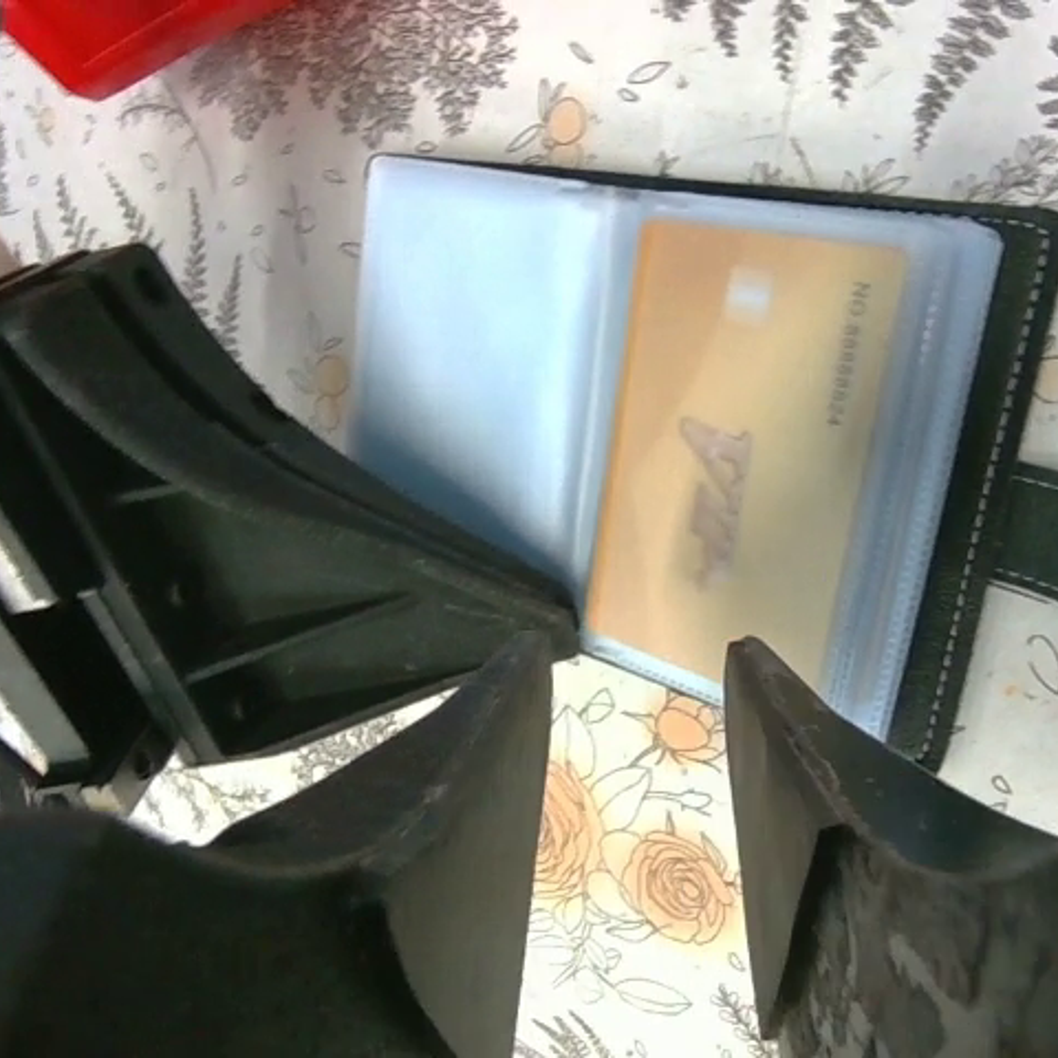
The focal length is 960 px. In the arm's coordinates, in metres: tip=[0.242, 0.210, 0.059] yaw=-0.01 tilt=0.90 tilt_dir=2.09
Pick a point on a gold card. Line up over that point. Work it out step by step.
Gold card: pixel (765, 309)
Going straight down, the gripper lands at: (758, 609)
Gap right in the image ≈ 0.003 m
Gap up in the image ≈ 0.056 m
Image right, in the arm's axes = (cos(yaw), sin(yaw)) = (cos(-0.01), sin(-0.01)) = (1.000, -0.010)
Image up, in the arm's axes = (-sin(yaw), cos(yaw)) = (0.010, 1.000)
Move = gap right × image right + gap up × image up = 0.003 × (1.000, -0.010) + 0.056 × (0.010, 1.000) = (0.004, 0.056) m
New position = tip + move = (0.242, 0.210) + (0.004, 0.056) = (0.246, 0.266) m
Length of the move = √(0.004² + 0.056²) = 0.056 m
Lined up to begin with (within 0.02 m)? 0.056 ≥ 0.02, so no
